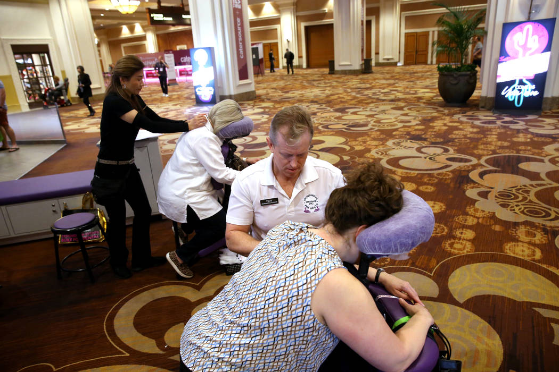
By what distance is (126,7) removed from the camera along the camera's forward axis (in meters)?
14.7

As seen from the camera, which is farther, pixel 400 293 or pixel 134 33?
pixel 134 33

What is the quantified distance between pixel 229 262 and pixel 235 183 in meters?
0.99

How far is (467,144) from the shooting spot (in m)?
5.08

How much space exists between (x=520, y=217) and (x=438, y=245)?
2.81ft

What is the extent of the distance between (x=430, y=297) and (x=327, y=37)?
80.1 feet

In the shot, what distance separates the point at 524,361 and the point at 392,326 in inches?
41.3

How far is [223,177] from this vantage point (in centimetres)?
246

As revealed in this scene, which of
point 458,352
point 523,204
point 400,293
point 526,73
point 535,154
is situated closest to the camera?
point 400,293

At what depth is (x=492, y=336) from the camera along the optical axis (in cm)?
187

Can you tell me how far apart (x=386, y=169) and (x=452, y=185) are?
0.74 meters

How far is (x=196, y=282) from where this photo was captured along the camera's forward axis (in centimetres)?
259

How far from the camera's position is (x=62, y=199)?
10.9ft

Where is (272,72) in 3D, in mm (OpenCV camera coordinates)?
(-394, -6737, 22234)

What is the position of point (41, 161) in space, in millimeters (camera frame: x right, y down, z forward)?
(-3850, -391, 6062)

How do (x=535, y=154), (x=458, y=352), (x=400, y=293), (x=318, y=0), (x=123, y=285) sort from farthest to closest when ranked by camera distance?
(x=318, y=0) → (x=535, y=154) → (x=123, y=285) → (x=458, y=352) → (x=400, y=293)

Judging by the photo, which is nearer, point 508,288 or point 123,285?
point 508,288

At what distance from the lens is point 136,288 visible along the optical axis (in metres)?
2.56

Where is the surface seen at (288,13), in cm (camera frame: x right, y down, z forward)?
(58, -1077, 2331)

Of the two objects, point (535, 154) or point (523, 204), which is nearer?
point (523, 204)

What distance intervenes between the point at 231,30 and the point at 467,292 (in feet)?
29.0

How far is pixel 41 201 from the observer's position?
3271 mm

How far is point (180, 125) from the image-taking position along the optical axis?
8.52 feet
